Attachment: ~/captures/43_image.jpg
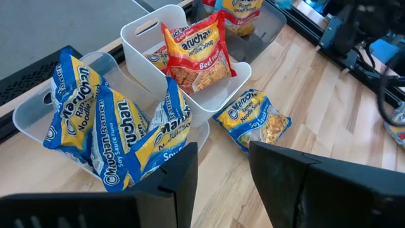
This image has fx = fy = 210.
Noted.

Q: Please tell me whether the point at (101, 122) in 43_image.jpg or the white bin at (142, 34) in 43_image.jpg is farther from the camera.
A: white bin at (142, 34) in 43_image.jpg
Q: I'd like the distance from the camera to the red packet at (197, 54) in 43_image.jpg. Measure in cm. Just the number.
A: 32.4
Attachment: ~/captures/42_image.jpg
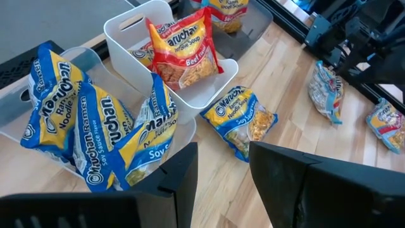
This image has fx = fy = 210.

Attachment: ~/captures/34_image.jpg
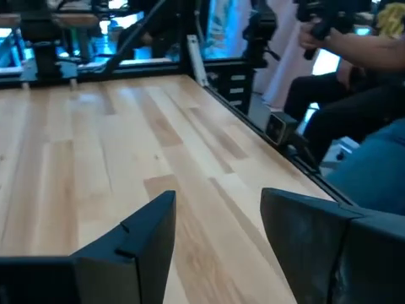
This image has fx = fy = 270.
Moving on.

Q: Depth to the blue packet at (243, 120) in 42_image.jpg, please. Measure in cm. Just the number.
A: 37.7
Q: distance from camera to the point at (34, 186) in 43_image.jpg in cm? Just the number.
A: 25.5
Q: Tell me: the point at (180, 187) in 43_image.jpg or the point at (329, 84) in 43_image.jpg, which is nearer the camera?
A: point at (180, 187) in 43_image.jpg
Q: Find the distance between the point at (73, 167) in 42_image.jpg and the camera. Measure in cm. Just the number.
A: 22.9
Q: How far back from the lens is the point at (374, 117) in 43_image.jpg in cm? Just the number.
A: 57.0
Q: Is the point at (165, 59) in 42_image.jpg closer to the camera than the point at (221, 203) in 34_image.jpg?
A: yes
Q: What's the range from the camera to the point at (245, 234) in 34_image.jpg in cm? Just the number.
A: 30.7
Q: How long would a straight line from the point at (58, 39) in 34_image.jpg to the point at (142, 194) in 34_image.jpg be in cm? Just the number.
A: 49.5
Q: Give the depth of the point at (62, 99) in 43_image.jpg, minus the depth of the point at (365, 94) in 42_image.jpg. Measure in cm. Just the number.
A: -42.6
